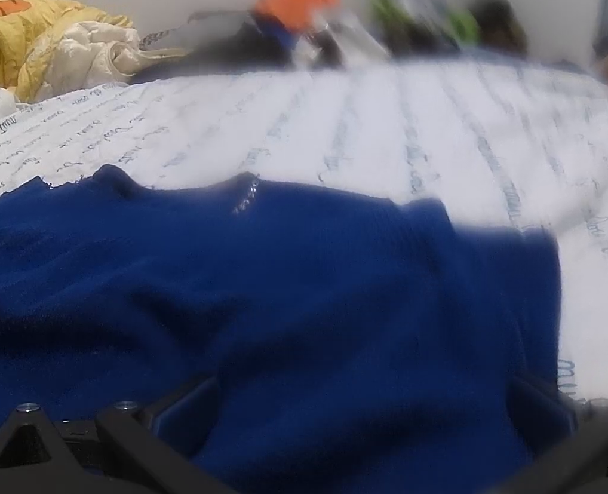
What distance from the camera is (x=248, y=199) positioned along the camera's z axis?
0.935 ft

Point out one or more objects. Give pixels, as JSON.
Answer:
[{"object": "sweater", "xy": [222, 303]}]

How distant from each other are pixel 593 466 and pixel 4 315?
20.2 cm

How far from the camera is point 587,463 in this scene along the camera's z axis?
5.7cm

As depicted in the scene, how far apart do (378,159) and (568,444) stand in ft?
1.011

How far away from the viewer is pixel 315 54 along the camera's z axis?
0.802 meters

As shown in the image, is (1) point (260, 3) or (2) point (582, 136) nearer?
(2) point (582, 136)

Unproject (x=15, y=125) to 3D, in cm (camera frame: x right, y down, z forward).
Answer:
(-44.0, -18.6, 55.4)

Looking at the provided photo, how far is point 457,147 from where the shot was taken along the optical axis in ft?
1.230

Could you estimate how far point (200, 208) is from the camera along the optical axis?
0.915 ft

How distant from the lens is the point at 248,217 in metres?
0.265

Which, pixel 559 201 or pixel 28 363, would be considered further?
pixel 559 201

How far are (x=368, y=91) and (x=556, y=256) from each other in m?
0.428

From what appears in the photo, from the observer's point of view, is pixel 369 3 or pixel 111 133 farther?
pixel 369 3

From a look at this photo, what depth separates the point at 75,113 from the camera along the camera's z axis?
0.593 metres

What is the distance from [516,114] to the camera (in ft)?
1.551

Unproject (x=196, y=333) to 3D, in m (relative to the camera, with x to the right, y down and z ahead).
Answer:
(-0.040, 0.031, 0.159)

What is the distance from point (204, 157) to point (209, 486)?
0.339 metres
